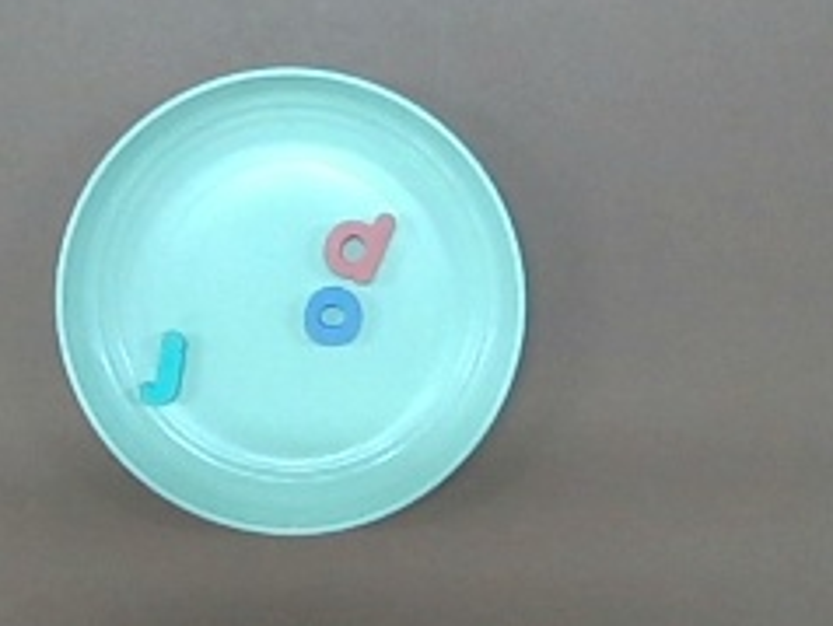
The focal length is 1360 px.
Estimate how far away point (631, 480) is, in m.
0.60
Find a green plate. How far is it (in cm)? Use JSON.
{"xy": [257, 183], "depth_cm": 58.4}
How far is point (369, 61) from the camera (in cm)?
58.4
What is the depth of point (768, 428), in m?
0.60
